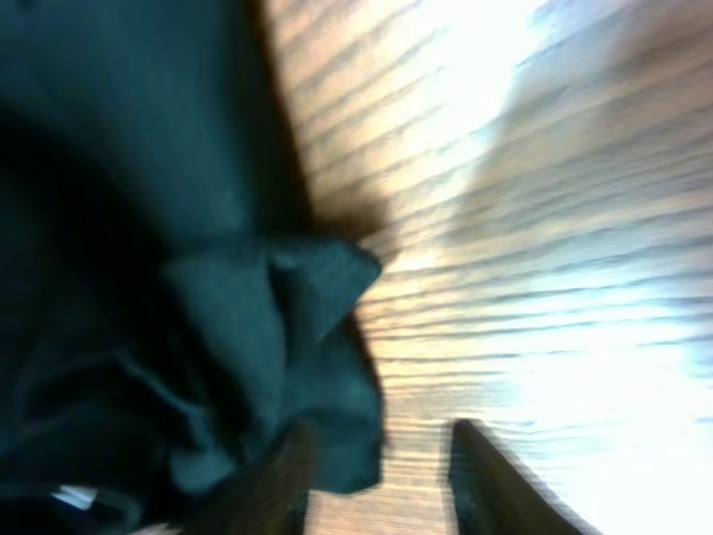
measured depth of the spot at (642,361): 0.141 meters.
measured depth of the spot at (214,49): 0.139 meters.
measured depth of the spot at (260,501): 0.064 meters.
